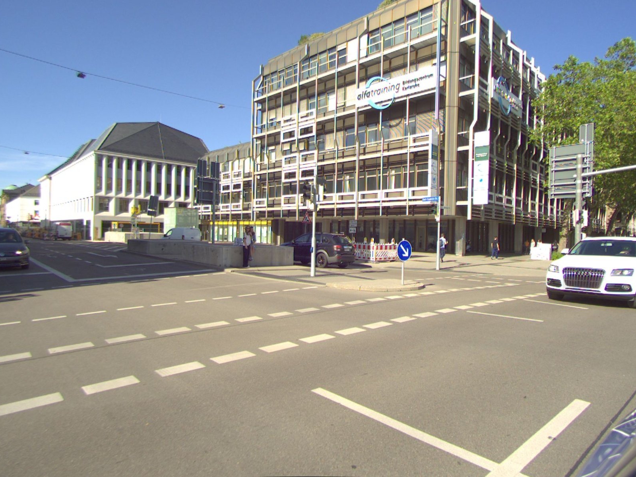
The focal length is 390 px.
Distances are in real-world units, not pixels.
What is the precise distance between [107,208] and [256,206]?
1122 inches

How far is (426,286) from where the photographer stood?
11.8 meters

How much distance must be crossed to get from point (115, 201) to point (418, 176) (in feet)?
156

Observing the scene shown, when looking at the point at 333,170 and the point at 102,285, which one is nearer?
the point at 102,285

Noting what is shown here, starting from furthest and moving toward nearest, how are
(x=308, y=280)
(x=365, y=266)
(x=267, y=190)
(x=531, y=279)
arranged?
(x=267, y=190), (x=365, y=266), (x=531, y=279), (x=308, y=280)

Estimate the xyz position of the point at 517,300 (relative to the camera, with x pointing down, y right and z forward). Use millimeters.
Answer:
(1416, 4720, 9480)

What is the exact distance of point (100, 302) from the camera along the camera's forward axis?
8.47m

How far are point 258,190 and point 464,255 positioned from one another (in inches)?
1119

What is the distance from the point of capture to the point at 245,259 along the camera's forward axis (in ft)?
52.8

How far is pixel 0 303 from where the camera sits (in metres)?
8.35

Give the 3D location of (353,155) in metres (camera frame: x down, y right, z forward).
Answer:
(-7.02, 3.09, 34.72)

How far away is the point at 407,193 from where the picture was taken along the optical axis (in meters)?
31.2

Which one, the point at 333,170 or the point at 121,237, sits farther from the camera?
the point at 121,237

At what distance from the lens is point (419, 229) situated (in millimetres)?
43010

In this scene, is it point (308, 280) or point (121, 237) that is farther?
point (121, 237)

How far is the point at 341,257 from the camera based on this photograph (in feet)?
61.6

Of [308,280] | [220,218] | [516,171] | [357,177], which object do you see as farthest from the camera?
[220,218]

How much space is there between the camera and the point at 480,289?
11.5 meters

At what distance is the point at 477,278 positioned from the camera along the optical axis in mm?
15491

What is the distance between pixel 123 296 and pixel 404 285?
7.25m

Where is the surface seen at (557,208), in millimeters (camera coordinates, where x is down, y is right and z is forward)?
(-3432, 28294, 47433)

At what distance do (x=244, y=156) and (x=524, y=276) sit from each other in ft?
136

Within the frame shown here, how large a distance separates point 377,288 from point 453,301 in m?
2.20
